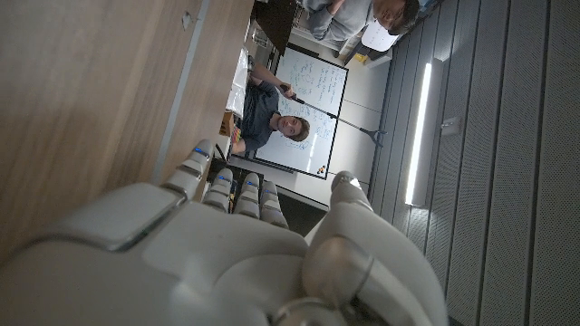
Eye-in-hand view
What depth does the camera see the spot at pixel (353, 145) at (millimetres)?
~2470 millimetres
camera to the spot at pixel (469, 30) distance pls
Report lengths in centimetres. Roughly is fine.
~165 centimetres
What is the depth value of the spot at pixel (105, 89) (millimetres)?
~131 millimetres
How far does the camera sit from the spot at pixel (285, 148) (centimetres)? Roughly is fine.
~207 centimetres
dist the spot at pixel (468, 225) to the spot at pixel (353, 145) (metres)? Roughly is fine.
~1.34 metres
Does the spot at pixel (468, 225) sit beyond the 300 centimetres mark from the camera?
No
